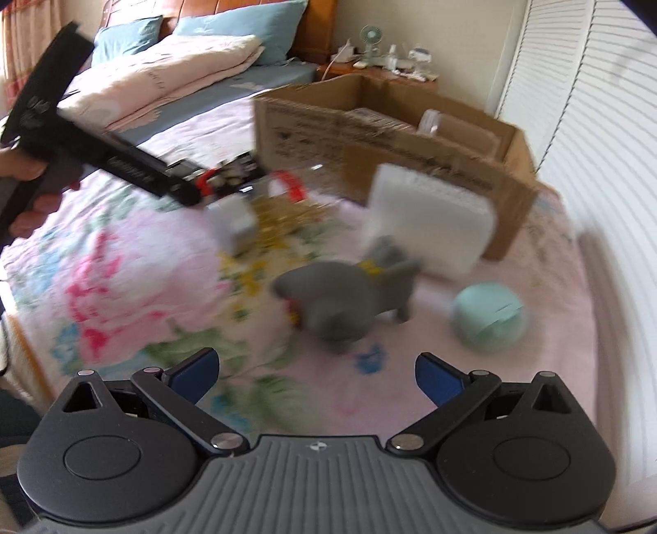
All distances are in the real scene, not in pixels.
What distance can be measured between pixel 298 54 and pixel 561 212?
128.4 centimetres

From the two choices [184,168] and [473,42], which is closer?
[184,168]

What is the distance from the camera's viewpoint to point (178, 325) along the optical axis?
171 millimetres

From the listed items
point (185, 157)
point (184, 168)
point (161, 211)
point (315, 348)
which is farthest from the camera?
point (185, 157)

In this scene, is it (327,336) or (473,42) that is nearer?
(327,336)

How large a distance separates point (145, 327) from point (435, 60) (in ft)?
5.171

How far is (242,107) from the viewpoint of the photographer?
424mm

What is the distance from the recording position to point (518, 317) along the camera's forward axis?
0.170 meters

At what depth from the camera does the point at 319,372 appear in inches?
6.33

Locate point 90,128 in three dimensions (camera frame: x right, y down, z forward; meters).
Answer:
(-0.139, -0.094, 0.130)

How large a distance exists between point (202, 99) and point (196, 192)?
68.8 cm

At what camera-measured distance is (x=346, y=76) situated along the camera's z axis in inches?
13.71

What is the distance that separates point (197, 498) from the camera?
39mm

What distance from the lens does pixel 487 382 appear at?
0.078 metres

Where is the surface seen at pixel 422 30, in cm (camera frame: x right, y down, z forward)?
(48.4, -117.5, 100.3)

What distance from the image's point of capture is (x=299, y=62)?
1073mm

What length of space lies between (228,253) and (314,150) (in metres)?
0.116

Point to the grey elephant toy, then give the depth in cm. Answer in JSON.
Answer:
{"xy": [349, 294], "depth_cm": 14.4}
